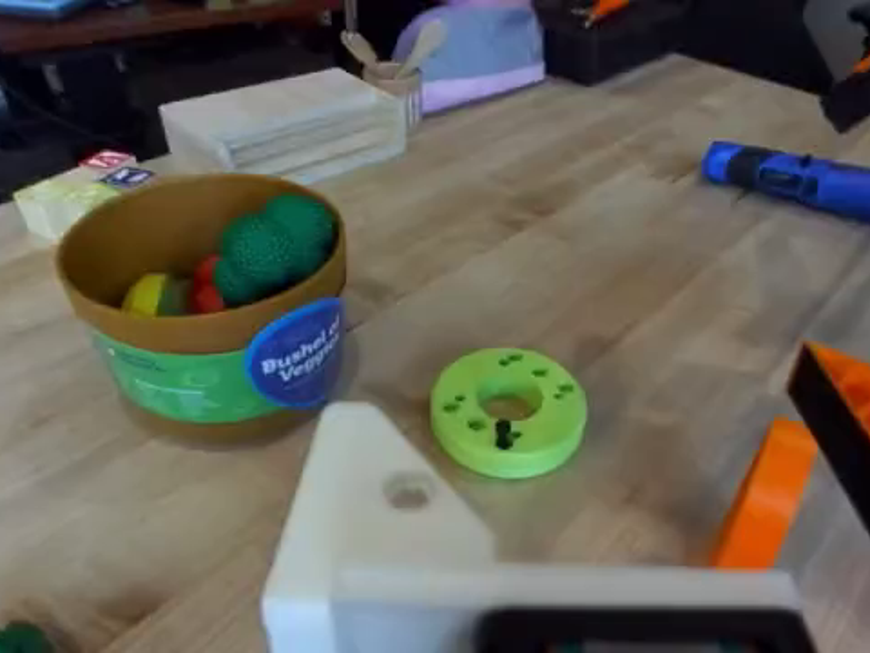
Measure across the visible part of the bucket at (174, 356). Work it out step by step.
Physical size ≈ 15.8 cm
Edge pixels: (201, 176), (201, 441)
Size in the image = 441 − 176 = 265 px
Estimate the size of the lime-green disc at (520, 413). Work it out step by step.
Physical size ≈ 8.8 cm
Edge pixels: (432, 413), (586, 413)
Size in the image = 586 − 432 = 154 px
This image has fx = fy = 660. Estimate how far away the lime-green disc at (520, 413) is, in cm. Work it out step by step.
Depth = focal length × physical size / size in the image = 660 × 8.8 / 154 = 37.7 cm
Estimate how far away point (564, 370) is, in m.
0.404
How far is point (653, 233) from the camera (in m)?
0.573
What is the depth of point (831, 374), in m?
0.181
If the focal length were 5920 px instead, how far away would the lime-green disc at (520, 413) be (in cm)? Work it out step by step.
Depth = focal length × physical size / size in the image = 5920 × 8.8 / 154 = 338.3 cm
